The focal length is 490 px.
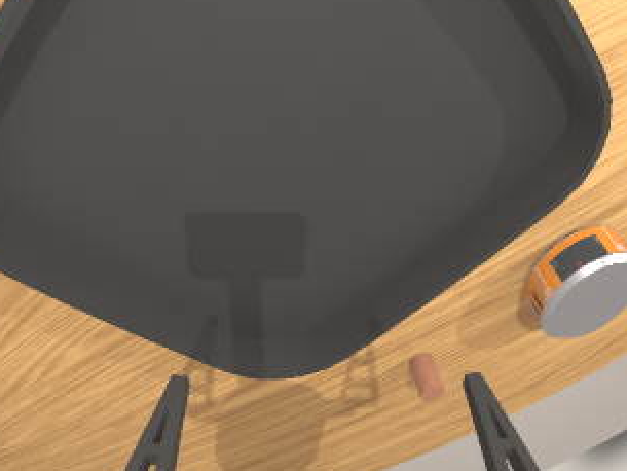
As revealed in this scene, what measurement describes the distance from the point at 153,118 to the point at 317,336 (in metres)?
0.173

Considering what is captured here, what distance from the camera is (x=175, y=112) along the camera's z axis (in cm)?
19.7

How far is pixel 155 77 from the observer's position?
0.185 m

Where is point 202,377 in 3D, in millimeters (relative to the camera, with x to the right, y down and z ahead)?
(-79, 100, 329)

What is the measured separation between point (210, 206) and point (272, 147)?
0.043 m

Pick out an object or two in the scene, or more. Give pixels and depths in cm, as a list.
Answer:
- tray [270, 114]: 20.6 cm
- cylinder [426, 377]: 33.7 cm
- can [582, 282]: 27.2 cm

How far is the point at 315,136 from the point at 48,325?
20.2 centimetres

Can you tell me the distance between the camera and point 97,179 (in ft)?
0.691

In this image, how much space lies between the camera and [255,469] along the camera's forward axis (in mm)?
452

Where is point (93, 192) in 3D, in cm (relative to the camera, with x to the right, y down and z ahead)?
(-10.4, -2.2, 21.4)

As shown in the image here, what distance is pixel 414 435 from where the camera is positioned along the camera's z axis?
1.488 feet

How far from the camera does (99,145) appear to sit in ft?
0.654

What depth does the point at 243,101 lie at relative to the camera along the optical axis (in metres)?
0.200

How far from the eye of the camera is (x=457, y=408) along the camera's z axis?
0.430 m
